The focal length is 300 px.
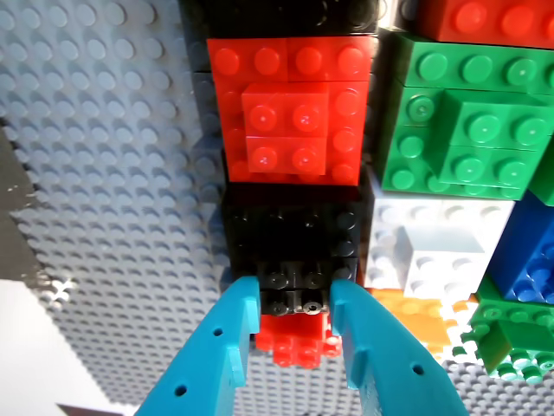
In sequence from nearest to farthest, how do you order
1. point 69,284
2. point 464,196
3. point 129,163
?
point 464,196 < point 129,163 < point 69,284

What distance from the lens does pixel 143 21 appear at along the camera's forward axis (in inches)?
2.64

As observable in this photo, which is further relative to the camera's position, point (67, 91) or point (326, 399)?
point (326, 399)

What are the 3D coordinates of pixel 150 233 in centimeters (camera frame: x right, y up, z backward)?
(-4.4, -0.9, -10.3)

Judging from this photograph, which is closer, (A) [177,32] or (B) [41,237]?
(A) [177,32]

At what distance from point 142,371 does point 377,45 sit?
0.179m

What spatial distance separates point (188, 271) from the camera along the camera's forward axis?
0.367 feet

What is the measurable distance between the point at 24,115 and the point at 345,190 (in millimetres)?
90

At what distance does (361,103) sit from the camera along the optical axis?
0.056 metres

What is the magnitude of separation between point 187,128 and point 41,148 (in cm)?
4.7

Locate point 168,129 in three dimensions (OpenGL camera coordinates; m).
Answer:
(-0.030, 0.020, -0.081)

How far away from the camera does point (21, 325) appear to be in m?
0.151

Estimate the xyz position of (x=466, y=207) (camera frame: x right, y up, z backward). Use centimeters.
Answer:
(3.9, 0.0, -6.4)

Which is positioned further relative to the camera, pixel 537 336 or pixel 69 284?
pixel 69 284

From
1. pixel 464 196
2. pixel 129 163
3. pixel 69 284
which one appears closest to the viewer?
pixel 464 196

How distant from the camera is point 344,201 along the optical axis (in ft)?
0.198

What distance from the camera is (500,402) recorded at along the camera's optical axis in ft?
0.453

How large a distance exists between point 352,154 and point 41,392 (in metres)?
0.265

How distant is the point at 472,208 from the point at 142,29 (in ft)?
0.270

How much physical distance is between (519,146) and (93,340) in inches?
7.01

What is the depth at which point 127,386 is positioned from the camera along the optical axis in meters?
0.170

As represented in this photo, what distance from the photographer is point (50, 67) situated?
76 mm

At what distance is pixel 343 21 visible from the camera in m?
0.049
